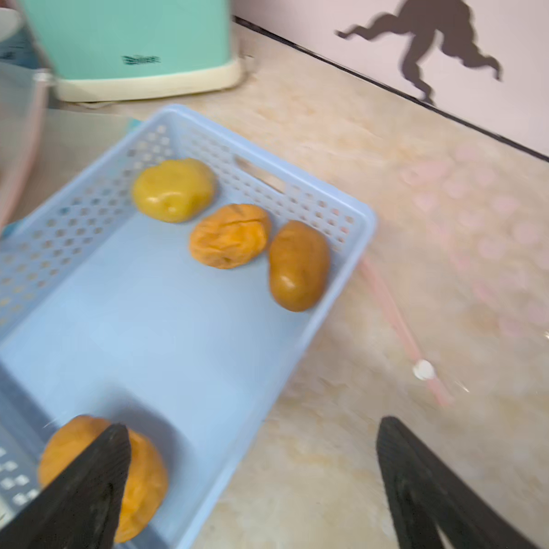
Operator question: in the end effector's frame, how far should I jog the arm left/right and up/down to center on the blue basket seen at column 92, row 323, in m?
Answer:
Left by 0.165 m, then down by 0.100 m
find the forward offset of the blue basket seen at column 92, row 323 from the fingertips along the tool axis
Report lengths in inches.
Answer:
7.4 in
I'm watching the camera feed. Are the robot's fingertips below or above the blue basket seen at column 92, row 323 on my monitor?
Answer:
Below
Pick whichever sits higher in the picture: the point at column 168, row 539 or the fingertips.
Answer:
The fingertips
